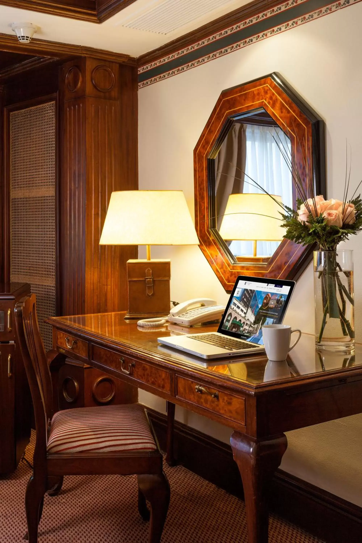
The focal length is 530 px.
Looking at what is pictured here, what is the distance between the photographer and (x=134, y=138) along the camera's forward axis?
3.40m

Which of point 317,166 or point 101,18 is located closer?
point 317,166

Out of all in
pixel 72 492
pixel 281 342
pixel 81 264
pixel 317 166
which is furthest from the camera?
pixel 81 264

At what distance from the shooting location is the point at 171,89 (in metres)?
3.09

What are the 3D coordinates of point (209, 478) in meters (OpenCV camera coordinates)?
(0.15, 1.09, 2.81)

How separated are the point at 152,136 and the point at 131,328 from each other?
1.39 meters

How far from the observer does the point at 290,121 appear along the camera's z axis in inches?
91.0

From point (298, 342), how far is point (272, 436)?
61 centimetres

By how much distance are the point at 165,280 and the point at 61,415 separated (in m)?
0.84

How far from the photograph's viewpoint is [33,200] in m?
3.61

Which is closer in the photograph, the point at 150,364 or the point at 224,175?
the point at 150,364

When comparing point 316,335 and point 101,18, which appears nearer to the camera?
point 316,335

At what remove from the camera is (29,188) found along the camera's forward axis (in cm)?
364

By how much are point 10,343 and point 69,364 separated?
1.45 ft

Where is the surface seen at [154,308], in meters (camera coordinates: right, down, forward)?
(-0.13, 0.19, 2.69)

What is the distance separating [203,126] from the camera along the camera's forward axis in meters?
2.86

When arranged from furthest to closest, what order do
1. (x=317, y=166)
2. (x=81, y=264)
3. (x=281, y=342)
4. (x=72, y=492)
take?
(x=81, y=264), (x=72, y=492), (x=317, y=166), (x=281, y=342)

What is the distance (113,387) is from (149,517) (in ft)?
3.36

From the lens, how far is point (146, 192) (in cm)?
264

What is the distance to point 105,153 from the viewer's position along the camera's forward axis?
10.8 feet

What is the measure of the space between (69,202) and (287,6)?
5.55 ft

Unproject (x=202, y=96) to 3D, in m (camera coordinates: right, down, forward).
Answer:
(0.12, -0.94, 2.86)

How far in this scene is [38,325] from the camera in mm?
3572
